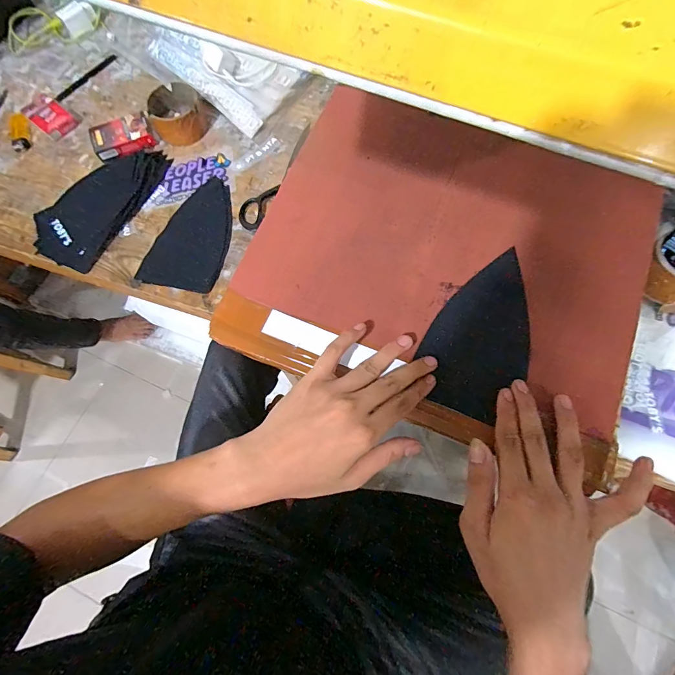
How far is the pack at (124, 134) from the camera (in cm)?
59.2
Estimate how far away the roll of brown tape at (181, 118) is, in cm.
59.6
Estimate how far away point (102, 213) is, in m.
0.56
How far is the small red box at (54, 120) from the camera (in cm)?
61.4
